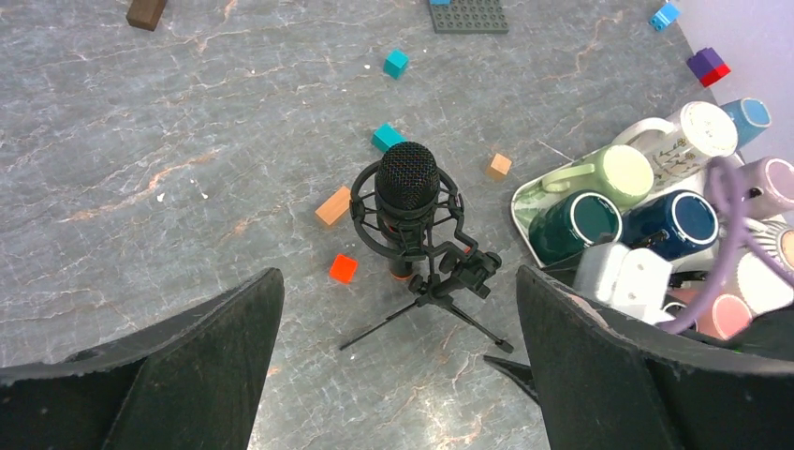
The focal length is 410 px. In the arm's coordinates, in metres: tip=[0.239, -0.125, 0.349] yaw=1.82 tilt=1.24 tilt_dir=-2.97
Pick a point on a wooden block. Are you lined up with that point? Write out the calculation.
Wooden block: at (329, 213)
Going straight down, the gripper lands at: (336, 344)
Offset right in the image ≈ -0.018 m
Offset up in the image ≈ 0.148 m
Image right, in the arm's axes = (cos(yaw), sin(yaw)) = (cos(1.82), sin(1.82)) = (-0.247, 0.969)
Image up, in the arm's axes = (-sin(yaw), cos(yaw)) = (-0.969, -0.247)
Move = offset right × image right + offset up × image up = -0.018 × (-0.247, 0.969) + 0.148 × (-0.969, -0.247) = (-0.139, -0.054) m
New position = tip + move = (0.239, -0.125) + (-0.139, -0.054) = (0.100, -0.179) m
Length of the move = √((-0.139)² + (-0.054)²) = 0.149 m
Lined up (within 0.02 m)? 0.149 ≥ 0.02, so no
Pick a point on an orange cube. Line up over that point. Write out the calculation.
Orange cube: at (345, 264)
Going straight down, the gripper lands at: (336, 344)
Offset right in the image ≈ 0.004 m
Offset up in the image ≈ 0.087 m
Image right, in the arm's axes = (cos(yaw), sin(yaw)) = (cos(1.82), sin(1.82)) = (-0.247, 0.969)
Image up, in the arm's axes = (-sin(yaw), cos(yaw)) = (-0.969, -0.247)
Move = offset right × image right + offset up × image up = 0.004 × (-0.247, 0.969) + 0.087 × (-0.969, -0.247) = (-0.085, -0.018) m
New position = tip + move = (0.239, -0.125) + (-0.085, -0.018) = (0.154, -0.143) m
Length of the move = √((-0.085)² + (-0.018)²) = 0.087 m
Already lined up (within 0.02 m)? 0.087 ≥ 0.02, so no
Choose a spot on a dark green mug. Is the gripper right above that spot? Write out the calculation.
Dark green mug: at (582, 217)
Going straight down, the gripper lands at: (336, 344)
Offset right in the image ≈ 0.276 m
Offset up in the image ≈ 0.139 m
Image right, in the arm's axes = (cos(yaw), sin(yaw)) = (cos(1.82), sin(1.82)) = (-0.247, 0.969)
Image up, in the arm's axes = (-sin(yaw), cos(yaw)) = (-0.969, -0.247)
Move = offset right × image right + offset up × image up = 0.276 × (-0.247, 0.969) + 0.139 × (-0.969, -0.247) = (-0.203, 0.233) m
New position = tip + move = (0.239, -0.125) + (-0.203, 0.233) = (0.036, 0.108) m
Length of the move = √((-0.203)² + 0.233²) = 0.309 m
Lined up (within 0.02 m)? 0.309 ≥ 0.02, so no
